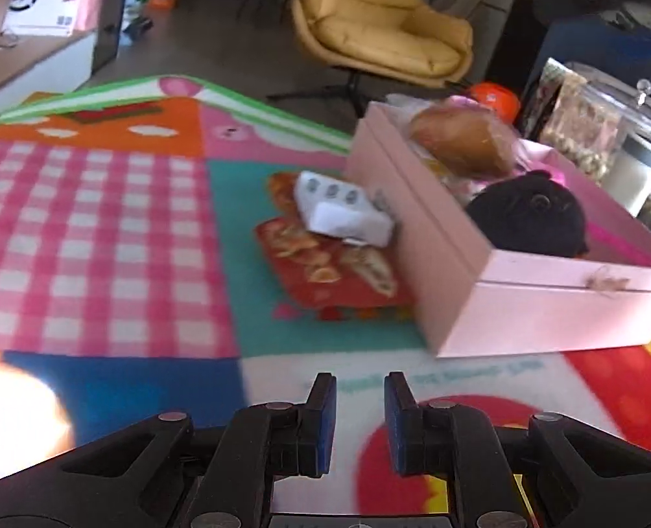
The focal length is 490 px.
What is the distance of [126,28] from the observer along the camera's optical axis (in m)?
2.345

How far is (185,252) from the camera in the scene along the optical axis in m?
0.256

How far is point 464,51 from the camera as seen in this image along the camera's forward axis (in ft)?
5.703

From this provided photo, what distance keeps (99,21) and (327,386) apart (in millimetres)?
2098

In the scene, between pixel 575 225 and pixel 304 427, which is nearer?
pixel 304 427

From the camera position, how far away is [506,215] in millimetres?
249

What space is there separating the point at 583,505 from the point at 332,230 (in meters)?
0.220

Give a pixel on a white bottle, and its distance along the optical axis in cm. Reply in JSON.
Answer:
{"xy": [638, 170], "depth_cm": 52.4}

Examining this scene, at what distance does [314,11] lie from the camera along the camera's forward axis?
159.6cm

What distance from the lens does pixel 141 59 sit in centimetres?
217.6

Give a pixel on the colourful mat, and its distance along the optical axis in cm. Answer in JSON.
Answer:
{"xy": [51, 234], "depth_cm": 23.2}

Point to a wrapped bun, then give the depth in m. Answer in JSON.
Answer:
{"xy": [463, 137], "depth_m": 0.304}

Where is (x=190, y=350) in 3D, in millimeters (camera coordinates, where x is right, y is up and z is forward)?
(-59, -37, 203)

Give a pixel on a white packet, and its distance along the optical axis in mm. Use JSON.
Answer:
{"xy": [340, 214], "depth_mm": 267}

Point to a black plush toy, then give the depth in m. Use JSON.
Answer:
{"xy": [528, 221], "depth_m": 0.243}

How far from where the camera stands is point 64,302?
20.1cm

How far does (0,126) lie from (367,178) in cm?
29.1

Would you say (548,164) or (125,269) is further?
(548,164)

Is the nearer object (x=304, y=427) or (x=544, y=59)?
(x=304, y=427)

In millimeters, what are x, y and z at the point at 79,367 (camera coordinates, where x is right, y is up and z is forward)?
(-101, -41, 177)

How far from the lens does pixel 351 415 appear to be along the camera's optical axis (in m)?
0.198

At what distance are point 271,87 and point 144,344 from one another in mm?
2228

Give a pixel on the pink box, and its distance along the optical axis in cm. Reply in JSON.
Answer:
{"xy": [552, 286], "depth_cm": 22.7}
